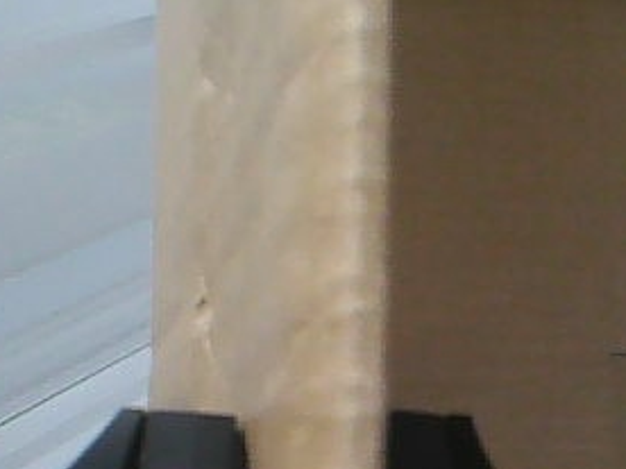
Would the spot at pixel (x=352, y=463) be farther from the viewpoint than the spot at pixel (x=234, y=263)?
no
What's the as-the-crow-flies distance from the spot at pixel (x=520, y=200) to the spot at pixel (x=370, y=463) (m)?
~0.281 m
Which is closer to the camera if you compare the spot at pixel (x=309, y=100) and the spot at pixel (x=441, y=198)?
the spot at pixel (x=309, y=100)
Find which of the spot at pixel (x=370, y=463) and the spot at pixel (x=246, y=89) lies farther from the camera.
the spot at pixel (x=246, y=89)
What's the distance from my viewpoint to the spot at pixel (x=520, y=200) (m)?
~0.359 m
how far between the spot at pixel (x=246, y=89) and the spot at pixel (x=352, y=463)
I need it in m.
~0.050 m
